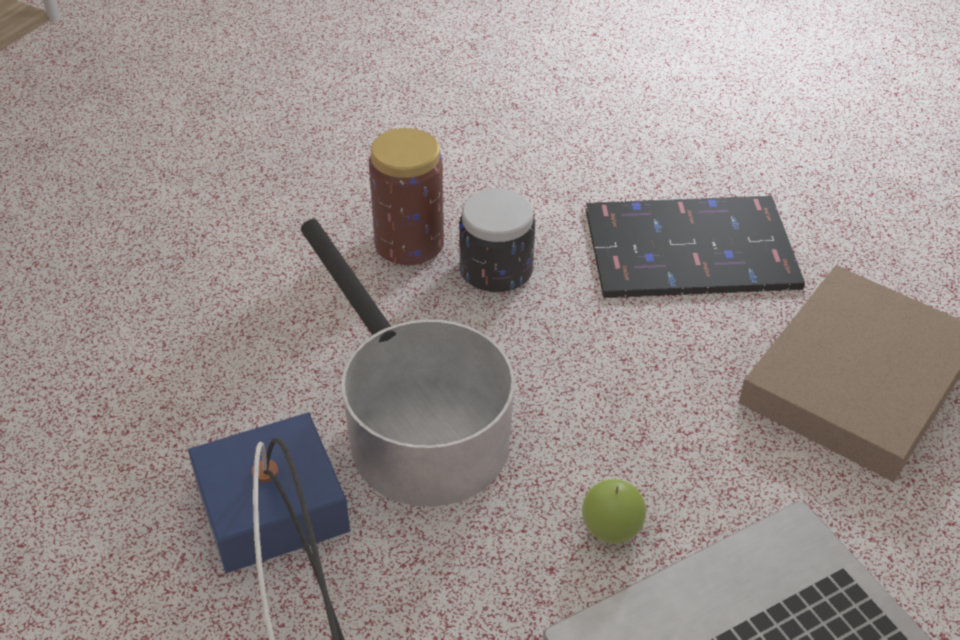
Input: The book at (691, 247) is how far from the camera? Roughly is fine.
Output: Somewhere near 5 ft.
Input: Estimate depth: the box at (859, 371). Roughly is fine.
Output: 4 ft from the camera.
Input: Okay, pixel (348, 155) versus the jar at (407, 196): which one's closer to the camera?
Output: The jar at (407, 196), by the look of it.
Input: How far is pixel (511, 427) from me, looking through this camera? Roughly is fine.
Output: Depth: 4 ft.
Input: Depth reading at pixel (378, 199)? Roughly is fine.
Output: It's 5 ft away.
